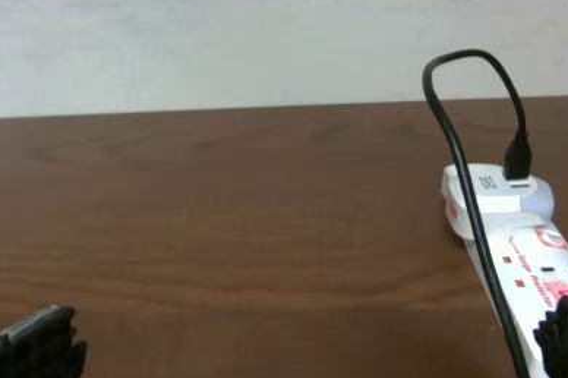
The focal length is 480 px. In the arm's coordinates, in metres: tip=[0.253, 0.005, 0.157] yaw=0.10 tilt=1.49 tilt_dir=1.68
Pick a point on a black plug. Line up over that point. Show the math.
Black plug: pixel (518, 150)
Going straight down, the gripper lands: below the image
Error right in the image: about 0.145 m
Error up in the image: about 0.232 m
Image right, in the arm's axes = (cos(yaw), sin(yaw)) = (cos(0.10), sin(0.10)) = (0.995, 0.100)
Image up, in the arm's axes = (-sin(yaw), cos(yaw)) = (-0.100, 0.995)
Move = error right * image right + error up * image up = 0.145 * (0.995, 0.100) + 0.232 * (-0.100, 0.995) = (0.121, 0.245) m
Target = tip + move = (0.253, 0.005) + (0.121, 0.245) = (0.374, 0.250) m
Distance to move = sqrt(0.121^2 + 0.245^2) = 0.273 m
Lined up before moving (within 0.02 m)? 0.273 >= 0.02, so no
